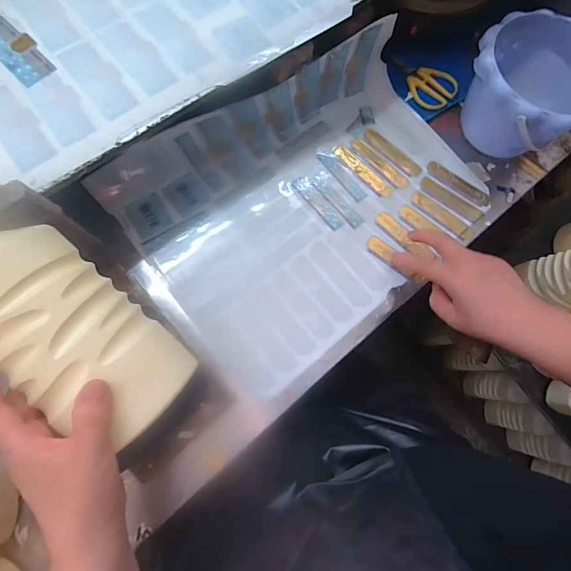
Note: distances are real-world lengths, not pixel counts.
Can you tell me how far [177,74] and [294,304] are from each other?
263mm

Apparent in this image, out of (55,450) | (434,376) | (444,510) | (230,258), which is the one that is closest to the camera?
(444,510)

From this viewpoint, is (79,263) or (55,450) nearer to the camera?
(55,450)

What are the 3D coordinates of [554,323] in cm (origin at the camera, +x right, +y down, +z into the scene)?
(24.7, 3.4, 32.2)

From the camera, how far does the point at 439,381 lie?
972 millimetres

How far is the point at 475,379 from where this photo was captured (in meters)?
0.875

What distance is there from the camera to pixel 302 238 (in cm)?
44.2

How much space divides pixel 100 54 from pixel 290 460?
0.439m

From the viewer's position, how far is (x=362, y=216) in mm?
448

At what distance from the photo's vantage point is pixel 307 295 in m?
0.426

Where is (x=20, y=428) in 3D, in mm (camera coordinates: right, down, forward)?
(-188, 101, 269)

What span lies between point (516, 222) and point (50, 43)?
1152mm

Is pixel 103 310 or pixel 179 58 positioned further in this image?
pixel 179 58

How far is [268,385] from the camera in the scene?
403 millimetres

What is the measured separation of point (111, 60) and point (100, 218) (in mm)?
165

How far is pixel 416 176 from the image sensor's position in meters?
0.462

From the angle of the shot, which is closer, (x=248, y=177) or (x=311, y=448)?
(x=311, y=448)

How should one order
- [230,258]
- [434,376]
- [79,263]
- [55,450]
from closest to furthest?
[55,450]
[79,263]
[230,258]
[434,376]

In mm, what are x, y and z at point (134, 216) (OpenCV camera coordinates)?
(-180, -84, 438)

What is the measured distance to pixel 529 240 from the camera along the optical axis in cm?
73.1

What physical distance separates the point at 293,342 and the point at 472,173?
1.078 ft

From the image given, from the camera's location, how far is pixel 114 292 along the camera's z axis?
30.5cm

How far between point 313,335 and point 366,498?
0.190 m
